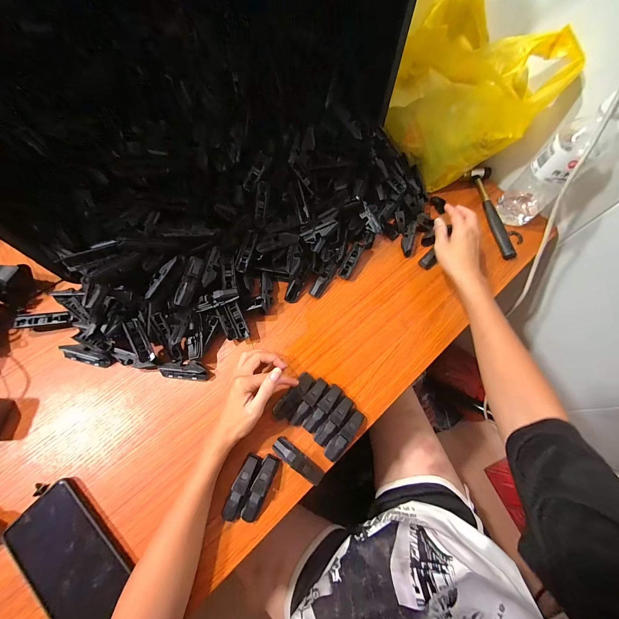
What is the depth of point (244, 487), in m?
0.311
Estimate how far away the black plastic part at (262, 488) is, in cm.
32.5
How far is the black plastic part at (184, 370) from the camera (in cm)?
37.7
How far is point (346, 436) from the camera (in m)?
0.342
